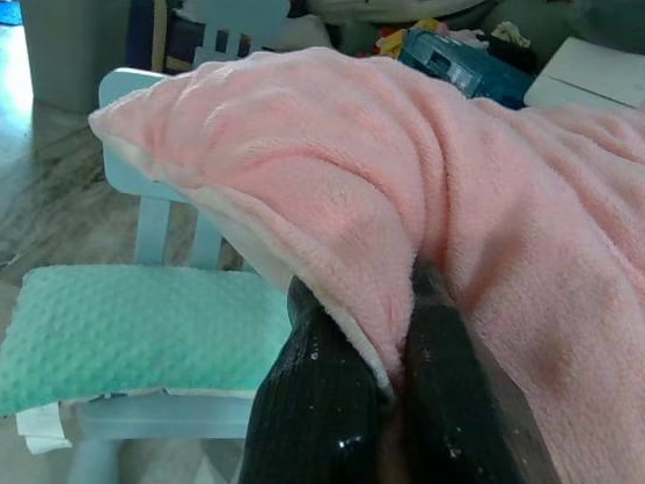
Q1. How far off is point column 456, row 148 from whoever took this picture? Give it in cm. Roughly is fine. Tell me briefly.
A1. It's 10cm away.

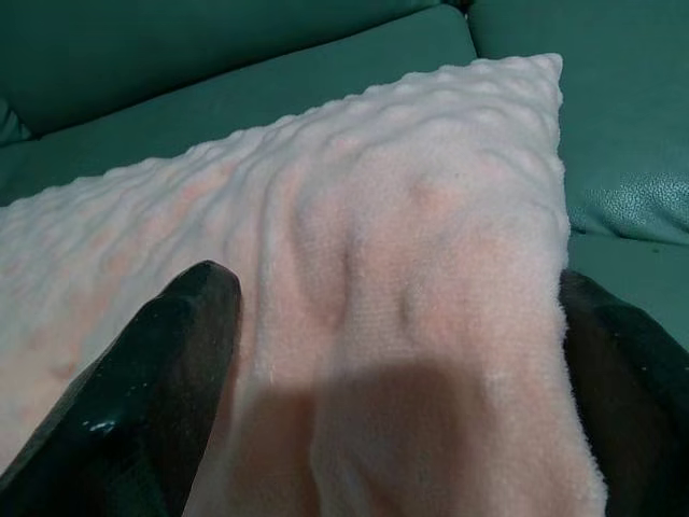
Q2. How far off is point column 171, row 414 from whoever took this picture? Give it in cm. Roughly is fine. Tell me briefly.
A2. It's 7cm away.

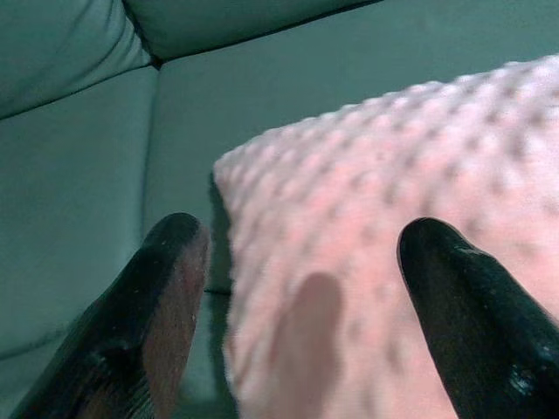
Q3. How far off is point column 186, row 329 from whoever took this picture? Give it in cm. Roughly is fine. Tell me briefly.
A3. It's 9cm away.

